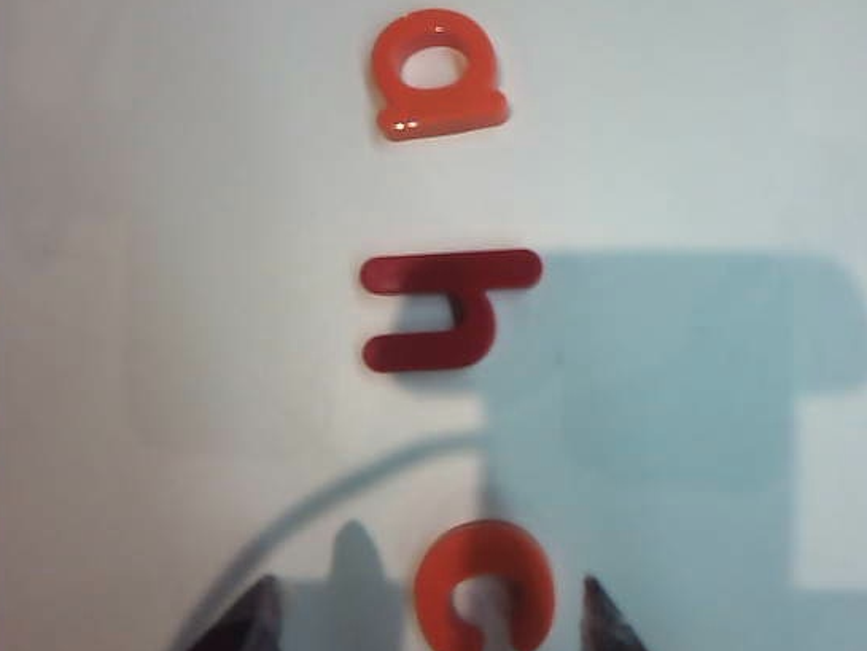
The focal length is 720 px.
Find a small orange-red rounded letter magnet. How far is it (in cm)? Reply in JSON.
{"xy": [465, 105], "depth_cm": 12.8}
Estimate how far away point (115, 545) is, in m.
0.130
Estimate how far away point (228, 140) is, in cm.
13.4
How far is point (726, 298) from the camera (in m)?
0.126
